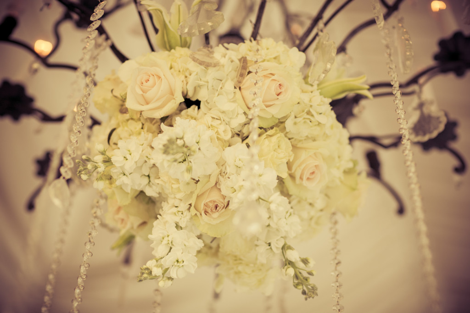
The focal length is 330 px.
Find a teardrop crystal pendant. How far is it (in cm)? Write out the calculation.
Location: (404, 47)
Edge pixels: (399, 18), (407, 73)
Size in the image = √((407 - 399)² + (73 - 18)²) = 56 px
Physical size ≈ 8.3 cm
Distance = focal length × physical size / size in the image = 330 × 8.3 / 56 = 48.9 cm
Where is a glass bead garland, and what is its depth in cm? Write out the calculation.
Location: (86, 252)
Edge pixels: (74, 312), (101, 193)
Size in the image = √((101 - 74)² + (312 - 193)²) = 122 px
Physical size ≈ 16.4 cm
Distance = focal length × physical size / size in the image = 330 × 16.4 / 122 = 44.4 cm
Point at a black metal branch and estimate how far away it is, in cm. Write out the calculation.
Location: (409, 81)
Edge pixels: (369, 89), (439, 67)
Size in the image = √((439 - 369)² + (89 - 67)²) = 73 px
Physical size ≈ 12.6 cm
Distance = focal length × physical size / size in the image = 330 × 12.6 / 73 = 57.0 cm
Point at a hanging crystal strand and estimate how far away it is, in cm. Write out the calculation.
Location: (250, 177)
Edge pixels: (247, 232), (257, 42)
Size in the image = √((257 - 247)² + (232 - 42)²) = 190 px
Physical size ≈ 20.4 cm
Distance = focal length × physical size / size in the image = 330 × 20.4 / 190 = 35.4 cm
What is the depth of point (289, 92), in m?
0.421
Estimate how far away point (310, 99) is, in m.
0.450
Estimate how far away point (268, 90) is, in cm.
42.0
